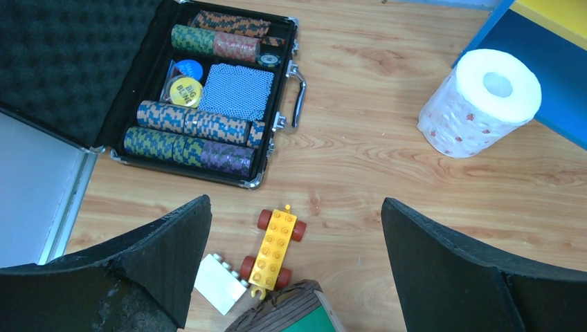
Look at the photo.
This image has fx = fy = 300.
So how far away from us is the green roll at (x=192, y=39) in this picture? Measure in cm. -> Estimated at 46.3 cm.
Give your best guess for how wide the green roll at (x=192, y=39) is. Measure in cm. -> Best guess: 3.7 cm.
